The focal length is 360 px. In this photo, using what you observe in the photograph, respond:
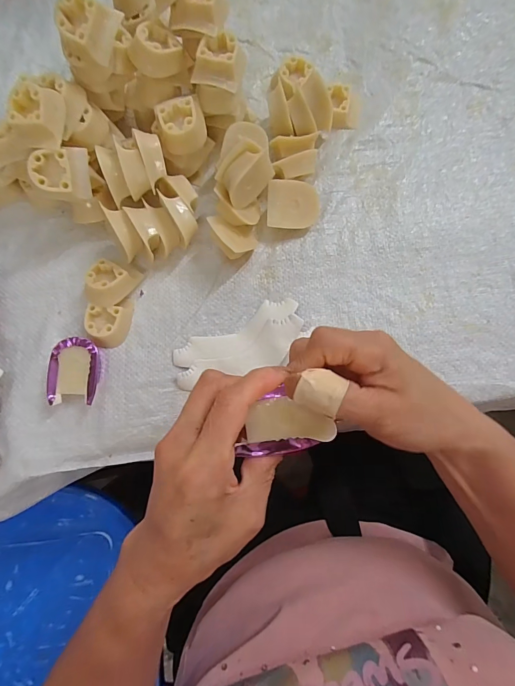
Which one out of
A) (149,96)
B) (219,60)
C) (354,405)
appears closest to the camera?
(354,405)

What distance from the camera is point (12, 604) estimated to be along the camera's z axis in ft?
1.712

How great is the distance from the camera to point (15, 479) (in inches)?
11.67

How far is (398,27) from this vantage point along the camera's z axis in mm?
361

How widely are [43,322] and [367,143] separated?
0.346m

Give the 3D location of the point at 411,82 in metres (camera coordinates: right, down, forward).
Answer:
(0.151, -0.255, 0.352)

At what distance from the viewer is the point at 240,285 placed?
0.328m

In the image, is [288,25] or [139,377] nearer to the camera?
[139,377]

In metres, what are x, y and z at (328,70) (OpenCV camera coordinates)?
(0.071, -0.276, 0.365)

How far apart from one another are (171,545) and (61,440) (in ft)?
0.575

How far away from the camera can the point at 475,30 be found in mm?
368

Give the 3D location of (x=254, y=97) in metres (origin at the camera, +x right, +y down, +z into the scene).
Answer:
(-0.003, -0.244, 0.359)

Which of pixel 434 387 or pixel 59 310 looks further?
pixel 59 310

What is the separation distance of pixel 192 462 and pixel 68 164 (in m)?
0.252

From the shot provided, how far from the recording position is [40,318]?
325mm

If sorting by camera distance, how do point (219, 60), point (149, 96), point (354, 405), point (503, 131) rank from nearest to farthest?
point (354, 405)
point (219, 60)
point (149, 96)
point (503, 131)

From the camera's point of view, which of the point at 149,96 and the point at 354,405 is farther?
the point at 149,96

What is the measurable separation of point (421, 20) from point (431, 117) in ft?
0.349

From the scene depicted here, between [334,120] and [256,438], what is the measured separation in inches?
12.23

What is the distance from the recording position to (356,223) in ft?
1.106

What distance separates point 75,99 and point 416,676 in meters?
0.436

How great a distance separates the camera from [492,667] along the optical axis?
180mm

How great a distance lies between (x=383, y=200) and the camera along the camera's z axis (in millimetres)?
340
